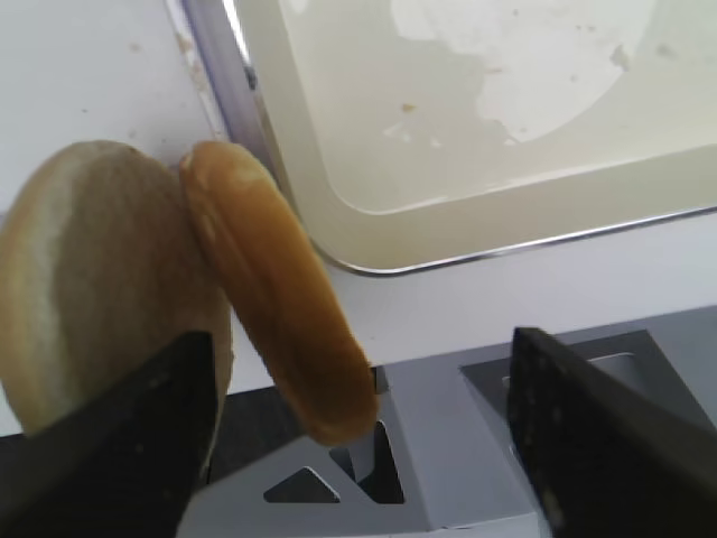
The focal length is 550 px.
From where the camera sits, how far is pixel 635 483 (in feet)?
0.232

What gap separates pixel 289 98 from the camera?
166 mm

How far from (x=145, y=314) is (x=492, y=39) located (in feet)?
0.408

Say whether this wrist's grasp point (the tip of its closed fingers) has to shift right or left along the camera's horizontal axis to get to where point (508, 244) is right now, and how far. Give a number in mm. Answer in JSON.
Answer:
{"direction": "right", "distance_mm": 46}

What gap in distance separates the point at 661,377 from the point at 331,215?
0.333 metres

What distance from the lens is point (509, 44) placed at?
166 mm

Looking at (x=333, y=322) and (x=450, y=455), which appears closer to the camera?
(x=333, y=322)

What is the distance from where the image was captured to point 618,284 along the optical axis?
0.212 metres

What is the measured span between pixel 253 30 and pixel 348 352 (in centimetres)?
9.4

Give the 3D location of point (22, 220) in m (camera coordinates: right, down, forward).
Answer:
(-0.067, -0.005, 0.111)

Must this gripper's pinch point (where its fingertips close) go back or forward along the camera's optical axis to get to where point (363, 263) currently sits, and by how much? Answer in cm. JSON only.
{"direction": "forward", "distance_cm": 5.4}

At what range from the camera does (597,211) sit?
0.176 meters

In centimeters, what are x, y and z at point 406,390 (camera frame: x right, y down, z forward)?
(4.0, 12.8, 47.6)

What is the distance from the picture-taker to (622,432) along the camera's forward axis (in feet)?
0.250

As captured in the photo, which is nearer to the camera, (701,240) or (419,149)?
(419,149)

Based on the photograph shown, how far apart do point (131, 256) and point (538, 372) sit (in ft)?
0.317

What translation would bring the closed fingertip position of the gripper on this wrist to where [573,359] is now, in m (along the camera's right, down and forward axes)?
(0.038, -0.007, -0.020)

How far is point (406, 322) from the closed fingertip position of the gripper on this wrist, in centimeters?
9.9

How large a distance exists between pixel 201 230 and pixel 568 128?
0.120 metres

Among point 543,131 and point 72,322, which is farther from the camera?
point 543,131

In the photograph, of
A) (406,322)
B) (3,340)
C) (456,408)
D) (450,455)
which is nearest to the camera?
(3,340)

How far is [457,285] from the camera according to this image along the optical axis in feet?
0.689

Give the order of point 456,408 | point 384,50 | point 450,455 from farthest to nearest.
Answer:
point 456,408 > point 450,455 > point 384,50

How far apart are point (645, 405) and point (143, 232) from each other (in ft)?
0.390

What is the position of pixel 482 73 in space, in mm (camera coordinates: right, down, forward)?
(38, -52, 170)

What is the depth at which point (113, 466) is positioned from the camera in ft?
0.246

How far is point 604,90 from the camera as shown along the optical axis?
0.569 ft
